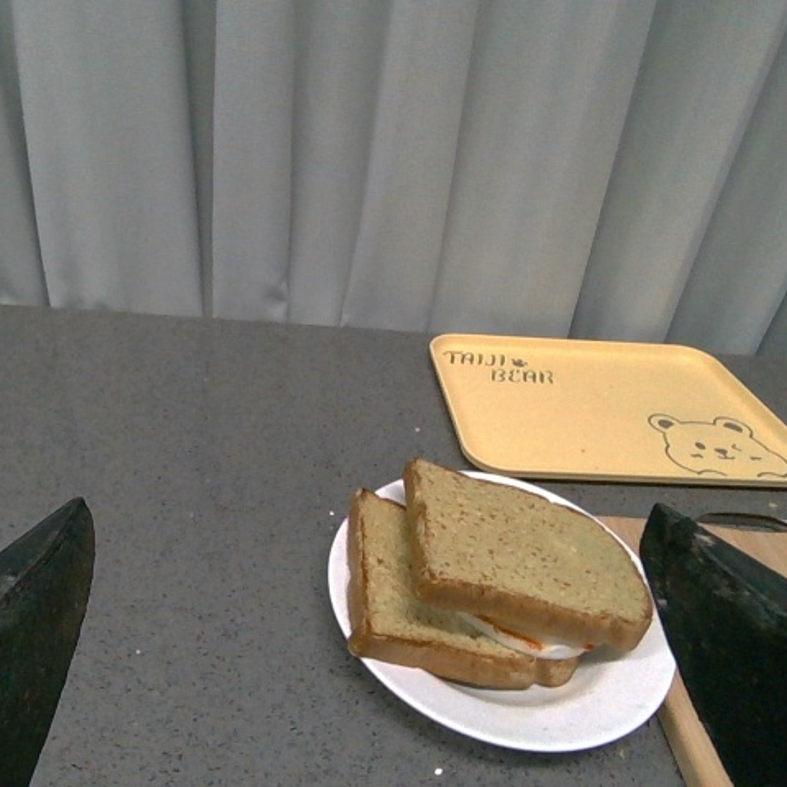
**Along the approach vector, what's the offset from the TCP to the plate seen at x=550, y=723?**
approx. 124 millimetres

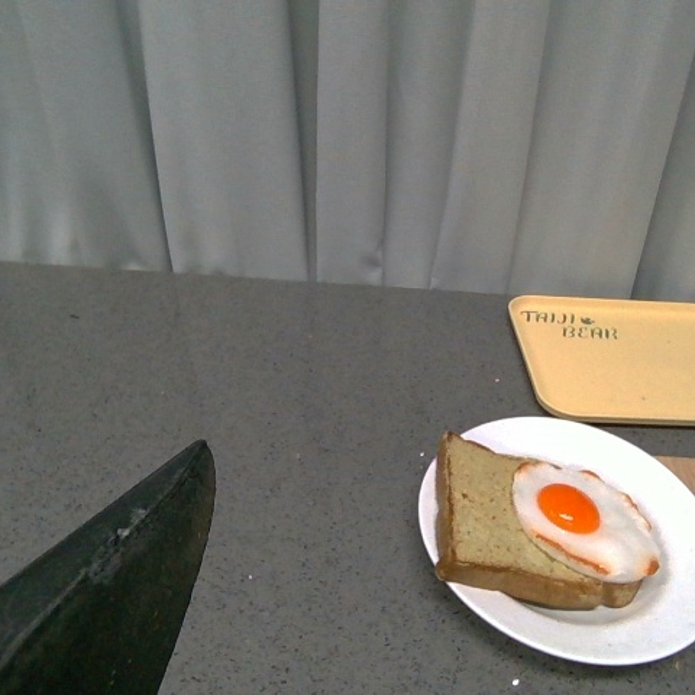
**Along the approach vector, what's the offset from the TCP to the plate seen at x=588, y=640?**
approx. 125 millimetres

